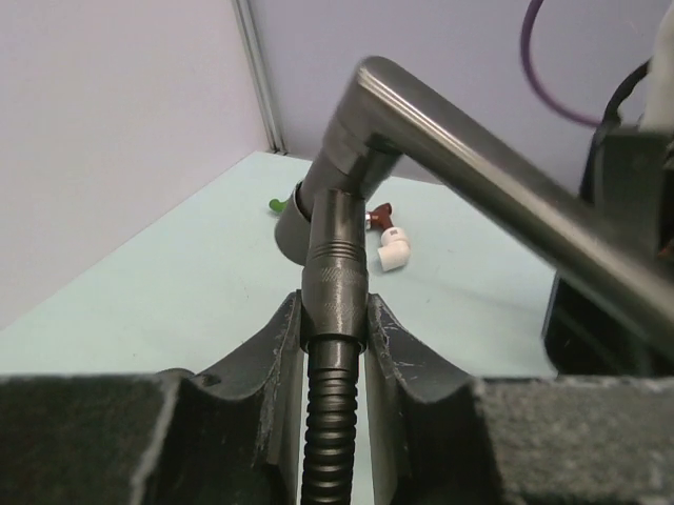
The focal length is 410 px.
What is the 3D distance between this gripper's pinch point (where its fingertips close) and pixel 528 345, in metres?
0.389

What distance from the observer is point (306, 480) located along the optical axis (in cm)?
10.8

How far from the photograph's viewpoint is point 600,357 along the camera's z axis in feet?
0.530

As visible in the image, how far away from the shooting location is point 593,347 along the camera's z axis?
0.165m

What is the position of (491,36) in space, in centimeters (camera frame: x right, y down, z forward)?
(22.9, -33.3, 61.9)

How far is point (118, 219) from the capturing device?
709 mm

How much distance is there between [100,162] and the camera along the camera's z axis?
25.93 inches

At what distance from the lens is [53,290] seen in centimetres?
64.6

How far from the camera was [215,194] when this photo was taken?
2.694 feet

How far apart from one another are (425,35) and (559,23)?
7.80 inches

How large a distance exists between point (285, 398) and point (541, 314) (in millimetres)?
478

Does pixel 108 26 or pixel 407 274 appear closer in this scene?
pixel 407 274

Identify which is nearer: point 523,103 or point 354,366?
point 354,366

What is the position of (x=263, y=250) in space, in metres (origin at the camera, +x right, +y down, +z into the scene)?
(-0.123, -0.008, 0.660)

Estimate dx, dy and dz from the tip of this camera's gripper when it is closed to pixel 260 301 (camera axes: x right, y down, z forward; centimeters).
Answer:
(-11.0, 4.6, 42.5)

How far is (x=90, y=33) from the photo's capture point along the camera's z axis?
59.8 centimetres

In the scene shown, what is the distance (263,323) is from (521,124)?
51.9 centimetres

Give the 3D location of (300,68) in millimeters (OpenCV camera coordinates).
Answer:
(-82, -382, 837)

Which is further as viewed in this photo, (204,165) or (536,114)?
(204,165)

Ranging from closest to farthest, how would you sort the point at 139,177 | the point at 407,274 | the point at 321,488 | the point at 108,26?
the point at 321,488
the point at 407,274
the point at 108,26
the point at 139,177

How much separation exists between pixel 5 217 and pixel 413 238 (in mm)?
584

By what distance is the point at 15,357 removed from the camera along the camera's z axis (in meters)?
0.552

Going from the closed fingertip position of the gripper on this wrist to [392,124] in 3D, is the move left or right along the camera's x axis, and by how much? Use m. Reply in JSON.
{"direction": "right", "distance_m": 0.019}

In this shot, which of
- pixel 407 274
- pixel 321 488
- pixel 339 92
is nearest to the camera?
pixel 321 488

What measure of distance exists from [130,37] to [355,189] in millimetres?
680

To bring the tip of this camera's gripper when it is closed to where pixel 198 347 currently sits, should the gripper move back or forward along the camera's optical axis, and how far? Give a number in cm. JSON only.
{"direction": "forward", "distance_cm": 37.5}

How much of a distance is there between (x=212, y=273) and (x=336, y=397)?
1.823 ft
